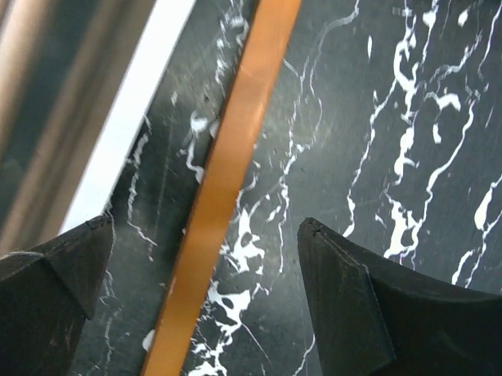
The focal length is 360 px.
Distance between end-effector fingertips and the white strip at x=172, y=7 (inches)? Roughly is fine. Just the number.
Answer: 4
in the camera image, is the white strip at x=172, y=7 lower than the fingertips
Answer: no
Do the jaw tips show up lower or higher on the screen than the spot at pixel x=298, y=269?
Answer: higher
